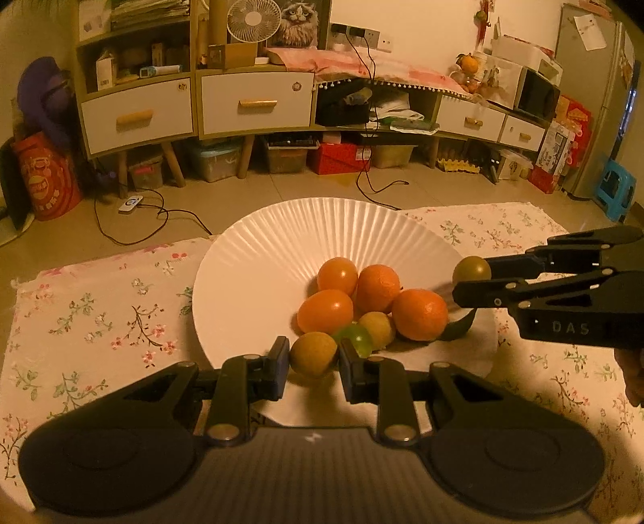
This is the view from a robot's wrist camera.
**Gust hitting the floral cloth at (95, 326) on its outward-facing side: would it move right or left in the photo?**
right

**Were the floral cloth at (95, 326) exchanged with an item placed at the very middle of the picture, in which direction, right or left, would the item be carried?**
left

